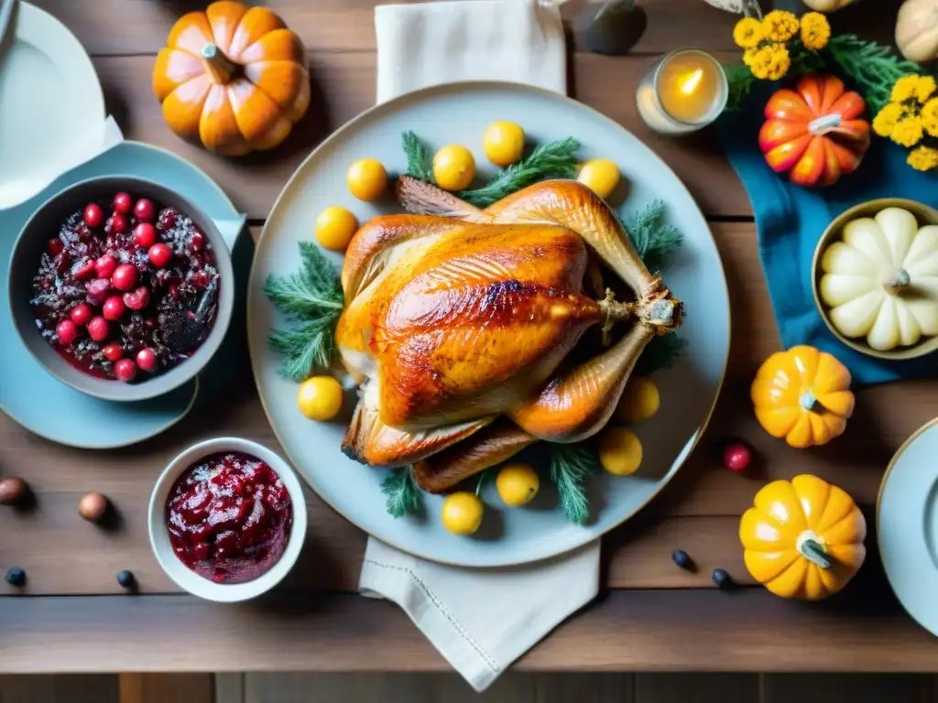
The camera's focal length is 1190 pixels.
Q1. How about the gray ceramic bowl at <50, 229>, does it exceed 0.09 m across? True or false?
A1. true

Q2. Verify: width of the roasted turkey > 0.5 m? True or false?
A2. false

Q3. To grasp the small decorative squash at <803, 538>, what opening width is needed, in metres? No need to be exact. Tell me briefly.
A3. My estimate is 0.10 m.

